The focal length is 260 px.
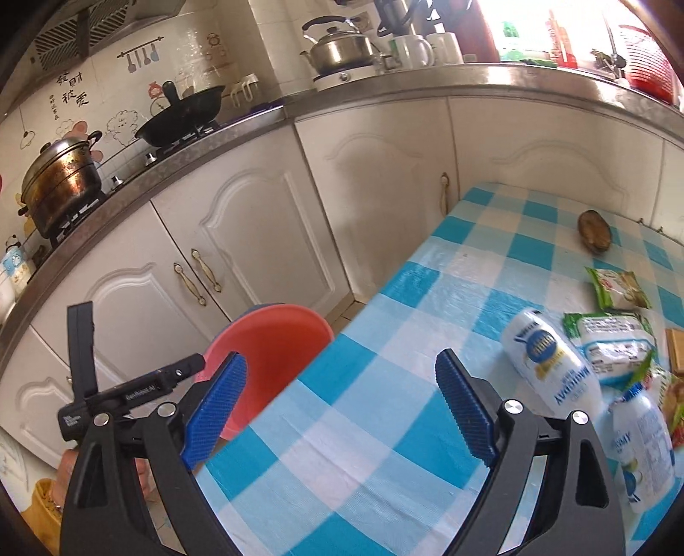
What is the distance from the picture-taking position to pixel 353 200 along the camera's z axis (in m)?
0.673

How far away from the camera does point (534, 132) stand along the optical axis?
0.932ft

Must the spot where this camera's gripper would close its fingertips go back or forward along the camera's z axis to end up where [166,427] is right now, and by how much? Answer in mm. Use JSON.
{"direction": "back", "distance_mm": 73}

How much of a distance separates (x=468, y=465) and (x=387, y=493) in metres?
0.054

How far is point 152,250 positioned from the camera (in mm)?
452

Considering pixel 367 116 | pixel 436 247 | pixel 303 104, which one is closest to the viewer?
pixel 436 247

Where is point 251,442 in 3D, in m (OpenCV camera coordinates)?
(-0.072, 0.123, 0.169)

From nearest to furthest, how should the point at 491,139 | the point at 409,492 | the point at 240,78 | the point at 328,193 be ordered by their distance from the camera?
1. the point at 409,492
2. the point at 491,139
3. the point at 328,193
4. the point at 240,78

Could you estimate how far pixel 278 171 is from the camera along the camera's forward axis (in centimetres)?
63.1

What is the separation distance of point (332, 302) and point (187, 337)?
1.695ft

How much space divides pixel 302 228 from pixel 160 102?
0.818 meters

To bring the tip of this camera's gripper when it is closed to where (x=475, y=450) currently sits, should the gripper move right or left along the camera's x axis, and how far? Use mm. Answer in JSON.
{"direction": "right", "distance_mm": 42}

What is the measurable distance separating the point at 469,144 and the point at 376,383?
0.424m

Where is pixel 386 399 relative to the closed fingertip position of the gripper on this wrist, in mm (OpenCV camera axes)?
(29, 47, 47)

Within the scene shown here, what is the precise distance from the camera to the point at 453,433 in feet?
0.466

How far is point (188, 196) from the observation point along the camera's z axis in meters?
0.481

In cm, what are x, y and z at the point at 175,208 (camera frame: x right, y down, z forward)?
(-36.1, -16.3, 46.7)

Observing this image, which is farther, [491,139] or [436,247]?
[491,139]

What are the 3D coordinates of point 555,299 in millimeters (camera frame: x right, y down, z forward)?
(200, 15, 191)

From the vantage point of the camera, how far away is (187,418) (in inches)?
2.54

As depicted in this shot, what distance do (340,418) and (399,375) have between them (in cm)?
5.4

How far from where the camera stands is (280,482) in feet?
0.462

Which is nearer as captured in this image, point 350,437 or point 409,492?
point 409,492

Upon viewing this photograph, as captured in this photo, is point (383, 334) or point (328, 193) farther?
point (328, 193)

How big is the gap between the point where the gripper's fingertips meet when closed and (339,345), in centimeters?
9.7

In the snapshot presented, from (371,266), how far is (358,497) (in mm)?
726

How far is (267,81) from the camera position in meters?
0.767
